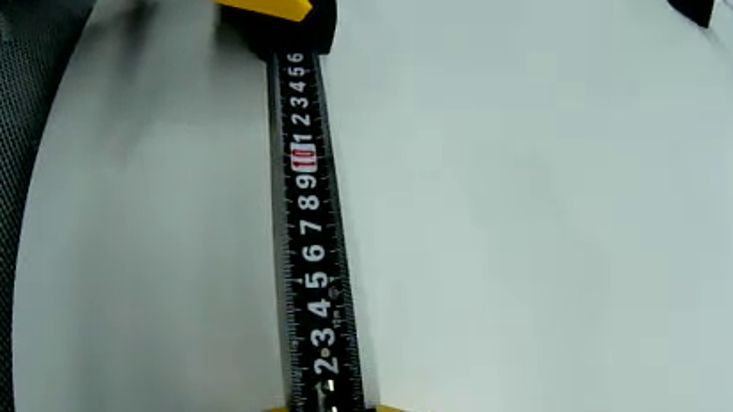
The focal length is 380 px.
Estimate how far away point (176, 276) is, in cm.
14.6
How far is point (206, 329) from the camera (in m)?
0.14
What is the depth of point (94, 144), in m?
0.17
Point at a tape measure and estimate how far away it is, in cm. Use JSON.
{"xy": [318, 315], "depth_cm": 11.7}
